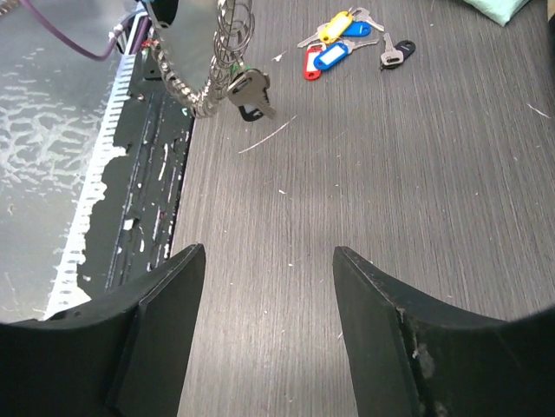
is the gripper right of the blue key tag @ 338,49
No.

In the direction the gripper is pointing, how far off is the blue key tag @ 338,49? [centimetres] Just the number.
33

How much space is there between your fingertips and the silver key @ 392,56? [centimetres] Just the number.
35

